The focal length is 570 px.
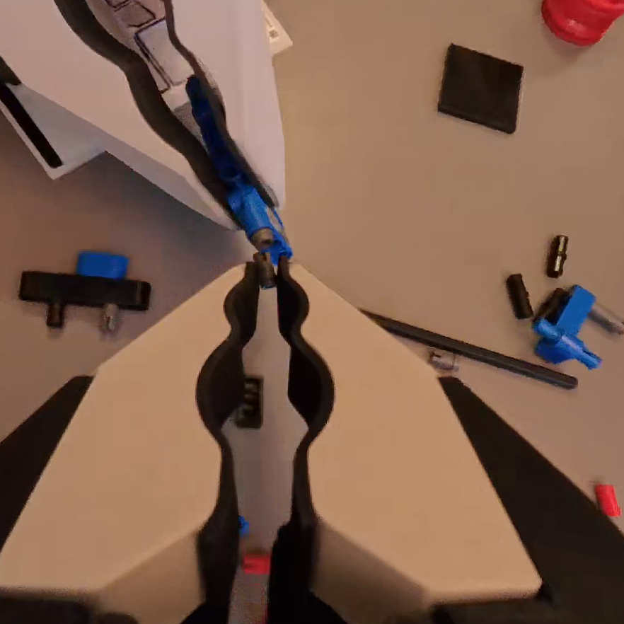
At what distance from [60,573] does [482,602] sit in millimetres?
47

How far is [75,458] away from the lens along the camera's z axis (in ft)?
0.250

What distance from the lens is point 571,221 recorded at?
0.750 ft

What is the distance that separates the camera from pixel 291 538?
0.557ft

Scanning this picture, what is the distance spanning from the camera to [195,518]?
0.227ft

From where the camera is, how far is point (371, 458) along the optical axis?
0.080m

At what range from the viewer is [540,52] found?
0.251 m

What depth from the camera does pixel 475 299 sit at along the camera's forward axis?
0.209 metres

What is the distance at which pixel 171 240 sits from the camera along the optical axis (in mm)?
189

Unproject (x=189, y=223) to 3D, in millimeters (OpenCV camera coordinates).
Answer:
(-43, -30, 192)

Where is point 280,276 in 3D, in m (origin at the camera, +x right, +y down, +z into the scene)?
(-0.008, -0.008, 0.132)
